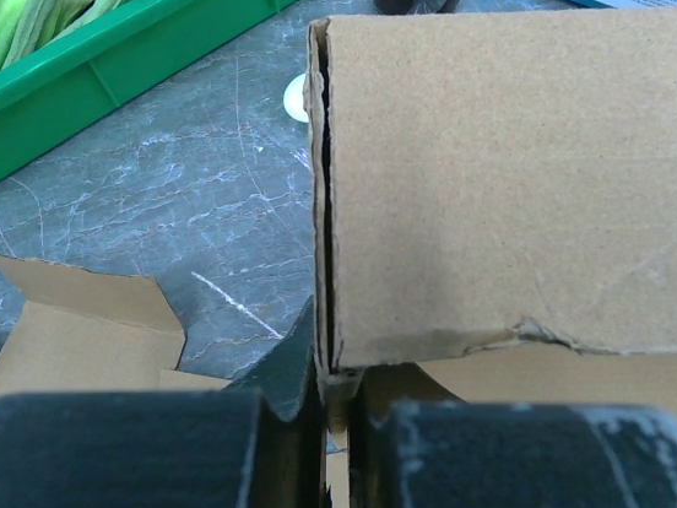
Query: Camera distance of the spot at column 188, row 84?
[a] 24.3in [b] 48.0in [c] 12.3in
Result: [c] 12.3in
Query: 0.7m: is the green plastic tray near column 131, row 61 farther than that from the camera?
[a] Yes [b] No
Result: [b] No
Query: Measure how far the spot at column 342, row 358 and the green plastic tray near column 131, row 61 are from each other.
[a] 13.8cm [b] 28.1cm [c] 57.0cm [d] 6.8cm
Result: [b] 28.1cm
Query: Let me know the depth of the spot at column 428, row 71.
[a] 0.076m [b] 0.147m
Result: [a] 0.076m
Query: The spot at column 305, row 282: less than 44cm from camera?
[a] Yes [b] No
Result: [a] Yes
